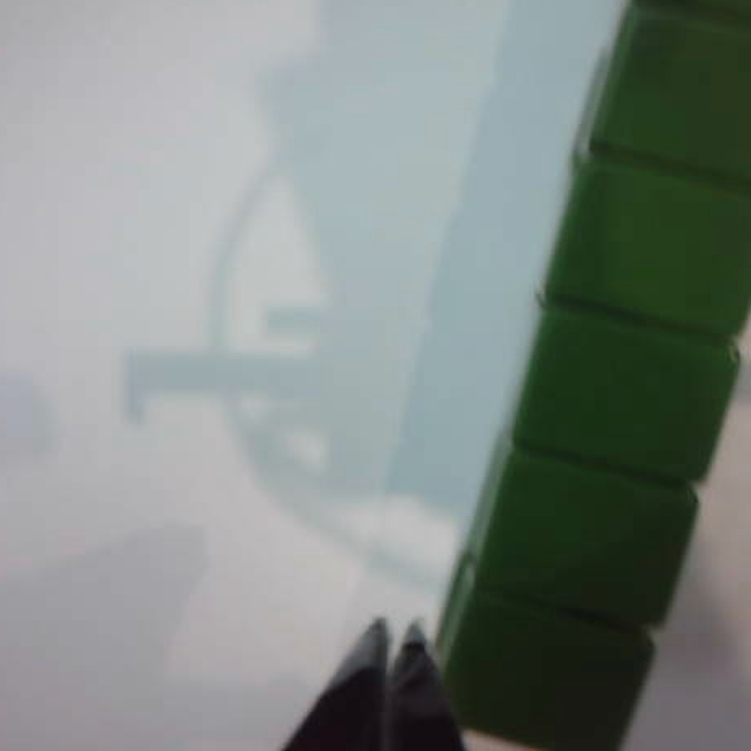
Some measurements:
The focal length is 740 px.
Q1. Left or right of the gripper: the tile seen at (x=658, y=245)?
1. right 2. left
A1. 1

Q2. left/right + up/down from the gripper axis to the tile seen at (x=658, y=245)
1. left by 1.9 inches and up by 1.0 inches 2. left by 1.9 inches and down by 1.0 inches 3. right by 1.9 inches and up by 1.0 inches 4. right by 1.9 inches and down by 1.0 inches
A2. 3

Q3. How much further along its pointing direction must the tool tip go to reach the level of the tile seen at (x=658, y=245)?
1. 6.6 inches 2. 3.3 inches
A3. 2

